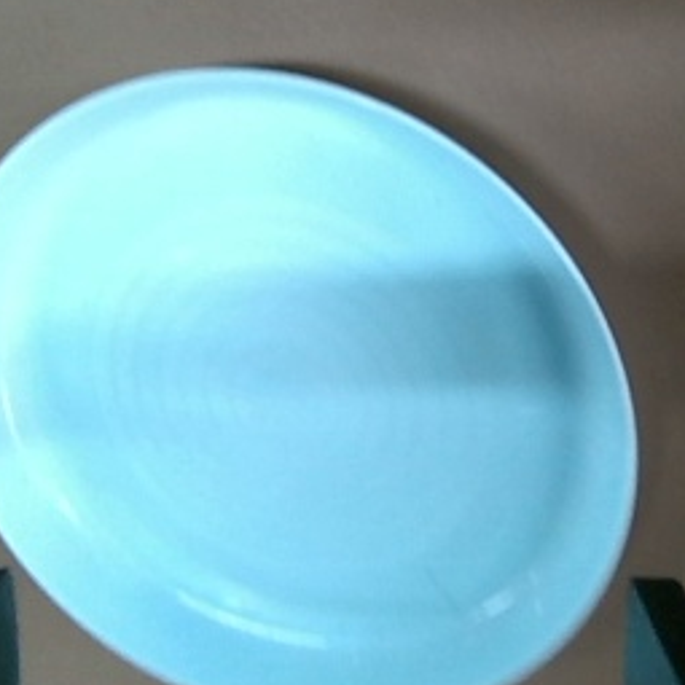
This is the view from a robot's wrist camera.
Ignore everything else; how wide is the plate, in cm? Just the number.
18.8
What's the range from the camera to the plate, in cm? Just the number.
28.3
